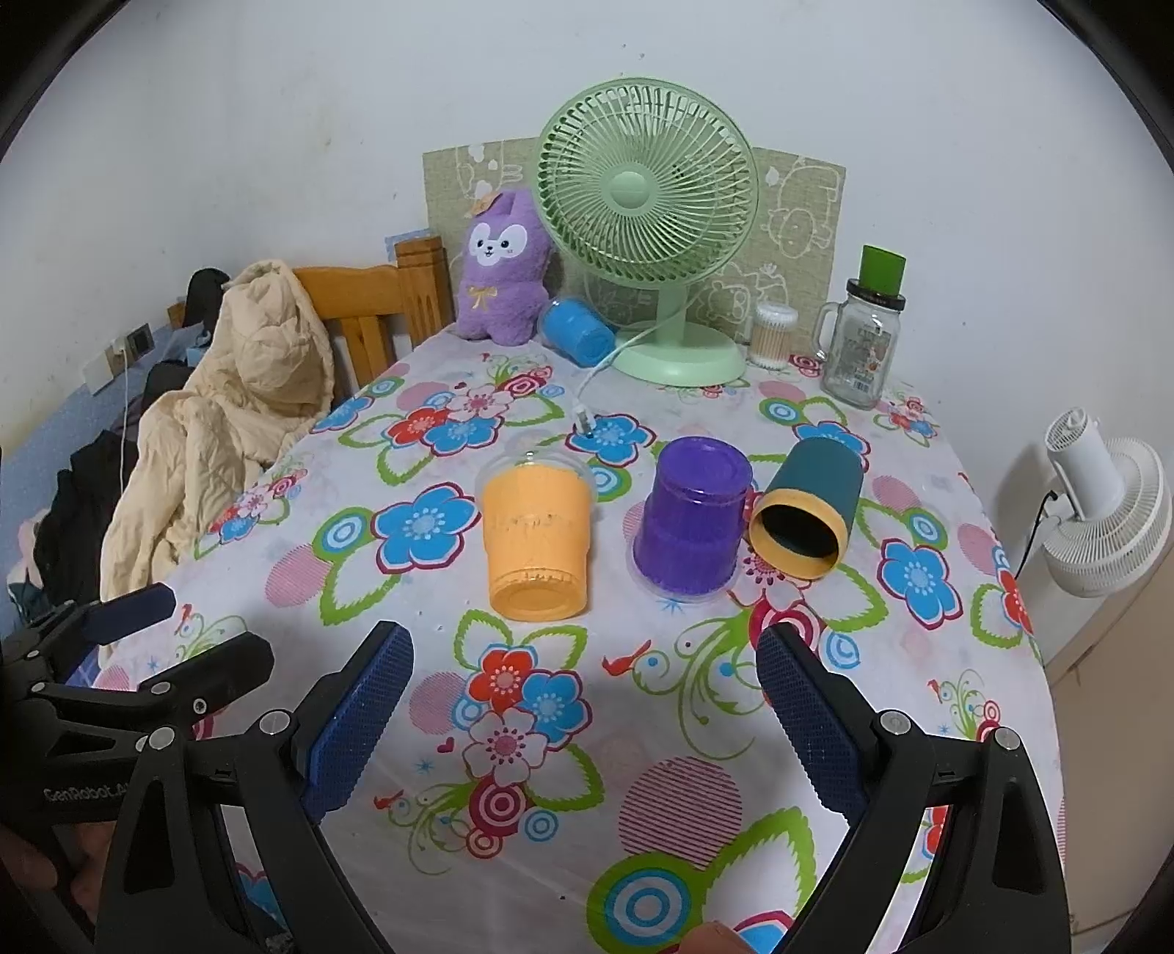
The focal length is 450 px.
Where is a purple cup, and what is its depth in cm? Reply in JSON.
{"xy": [694, 518], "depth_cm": 23.3}
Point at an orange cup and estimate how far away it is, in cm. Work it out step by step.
Location: (536, 540)
Opposite edges: (483, 541), (593, 529)
Apparent size = sqrt((593 - 483)^2 + (541 - 529)^2) = 111 px
Real size ≈ 6.2 cm
Depth = focal length * real size / apparent size = 450 * 6.2 / 111 = 25.1 cm
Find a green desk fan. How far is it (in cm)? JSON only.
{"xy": [654, 221], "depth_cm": 33.9}
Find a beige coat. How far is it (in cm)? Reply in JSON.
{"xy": [243, 412], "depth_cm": 58.4}
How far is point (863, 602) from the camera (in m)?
0.255
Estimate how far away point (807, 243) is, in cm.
46.8
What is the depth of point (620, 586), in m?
0.276
